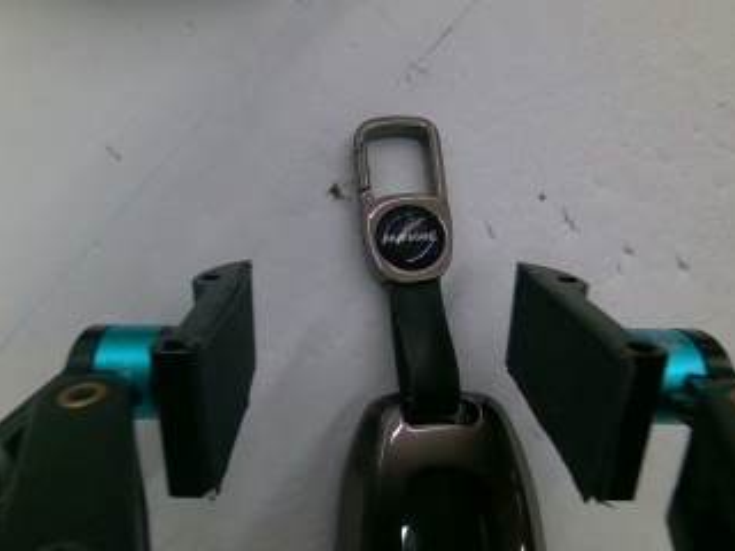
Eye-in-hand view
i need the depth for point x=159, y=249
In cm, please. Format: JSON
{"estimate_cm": 11.4}
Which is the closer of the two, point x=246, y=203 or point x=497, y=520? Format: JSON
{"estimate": "point x=497, y=520"}
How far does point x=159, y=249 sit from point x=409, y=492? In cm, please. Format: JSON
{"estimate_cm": 7.7}
